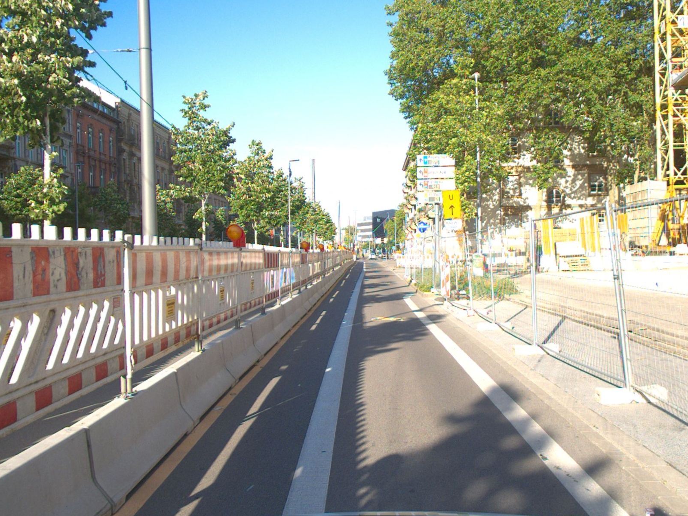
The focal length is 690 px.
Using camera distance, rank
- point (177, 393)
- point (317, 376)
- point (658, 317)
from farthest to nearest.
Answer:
point (658, 317) > point (317, 376) > point (177, 393)

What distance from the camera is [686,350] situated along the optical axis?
10.0 meters

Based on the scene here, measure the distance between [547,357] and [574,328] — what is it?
384 cm

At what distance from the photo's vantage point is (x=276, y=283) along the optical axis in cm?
1313

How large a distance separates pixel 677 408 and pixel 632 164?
5587 centimetres

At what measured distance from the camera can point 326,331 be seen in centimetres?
1439

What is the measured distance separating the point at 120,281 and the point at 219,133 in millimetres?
15979

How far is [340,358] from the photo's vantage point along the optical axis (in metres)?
10.5

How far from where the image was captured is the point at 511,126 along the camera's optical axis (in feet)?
179

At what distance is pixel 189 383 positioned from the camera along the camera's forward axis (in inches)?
255

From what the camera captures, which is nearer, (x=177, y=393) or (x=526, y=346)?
(x=177, y=393)

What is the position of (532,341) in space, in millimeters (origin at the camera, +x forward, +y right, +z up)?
(10992, 3021, -1278)

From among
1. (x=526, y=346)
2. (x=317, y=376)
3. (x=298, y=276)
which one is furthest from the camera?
(x=298, y=276)

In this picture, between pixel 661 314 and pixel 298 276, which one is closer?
pixel 661 314

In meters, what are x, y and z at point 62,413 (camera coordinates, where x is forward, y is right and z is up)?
(3.86, -1.53, -0.80)

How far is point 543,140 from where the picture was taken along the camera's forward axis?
49.5 m

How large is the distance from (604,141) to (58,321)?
2126 inches

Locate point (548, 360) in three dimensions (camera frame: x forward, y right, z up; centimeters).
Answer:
(1017, 303, -145)

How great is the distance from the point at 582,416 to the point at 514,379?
6.52 ft

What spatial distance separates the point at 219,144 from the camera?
2028 cm

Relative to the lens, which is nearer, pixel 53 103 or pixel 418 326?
pixel 53 103

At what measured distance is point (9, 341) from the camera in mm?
3322

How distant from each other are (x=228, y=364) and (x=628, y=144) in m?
52.4
